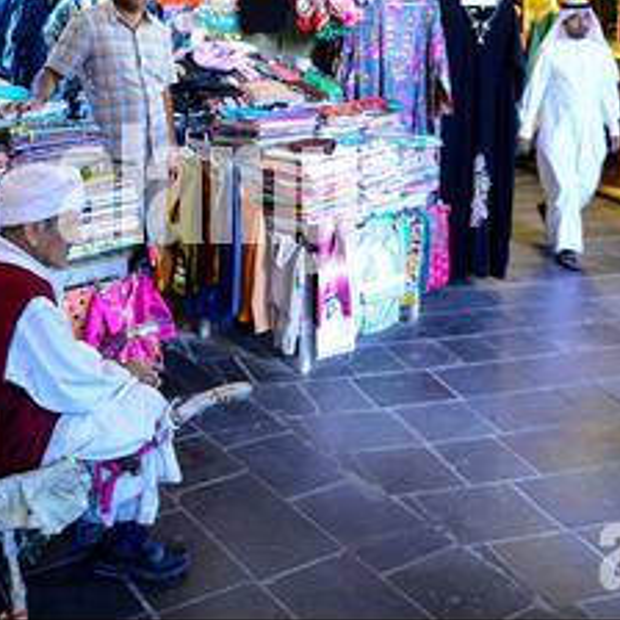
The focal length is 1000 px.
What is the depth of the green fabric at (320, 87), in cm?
529.7
